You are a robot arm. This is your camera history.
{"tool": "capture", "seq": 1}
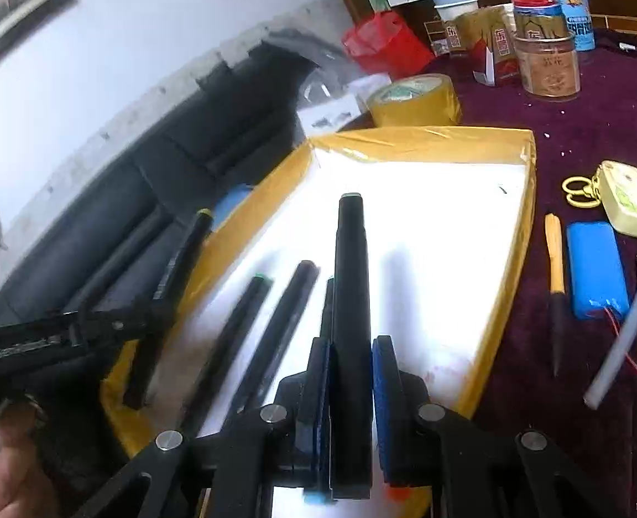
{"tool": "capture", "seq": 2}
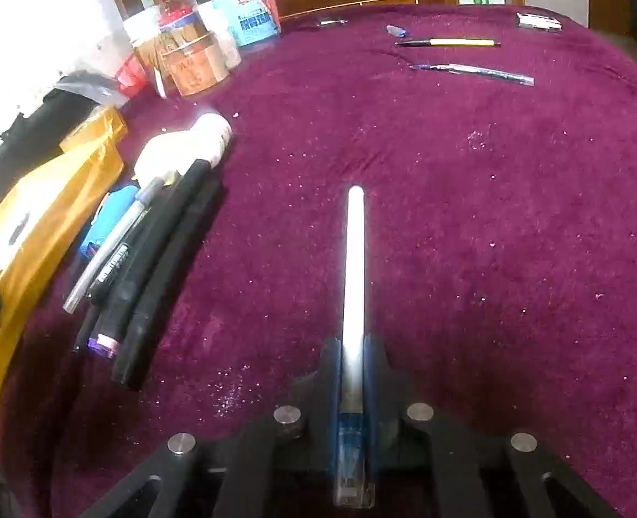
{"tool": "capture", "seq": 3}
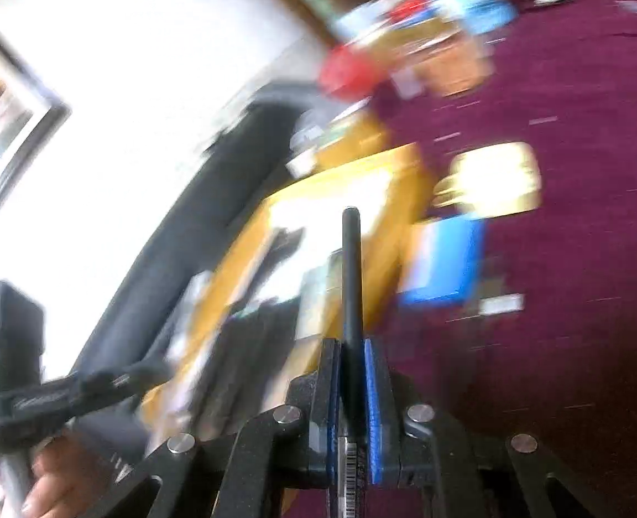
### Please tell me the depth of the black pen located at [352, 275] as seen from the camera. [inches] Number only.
5

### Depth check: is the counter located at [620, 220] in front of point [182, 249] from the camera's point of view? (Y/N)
Y.

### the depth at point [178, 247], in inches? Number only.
46

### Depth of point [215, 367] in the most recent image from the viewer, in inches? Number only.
12

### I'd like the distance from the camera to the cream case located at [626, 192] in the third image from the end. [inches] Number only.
6

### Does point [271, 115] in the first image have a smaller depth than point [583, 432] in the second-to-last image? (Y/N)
N.

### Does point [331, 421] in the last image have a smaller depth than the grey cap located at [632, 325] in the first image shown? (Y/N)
Y.

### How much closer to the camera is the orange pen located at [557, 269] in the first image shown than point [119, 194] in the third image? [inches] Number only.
42

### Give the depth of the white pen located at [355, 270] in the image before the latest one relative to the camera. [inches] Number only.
6

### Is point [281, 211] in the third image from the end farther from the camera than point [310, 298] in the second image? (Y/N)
Y.

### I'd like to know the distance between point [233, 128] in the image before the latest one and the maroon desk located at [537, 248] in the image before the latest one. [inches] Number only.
11

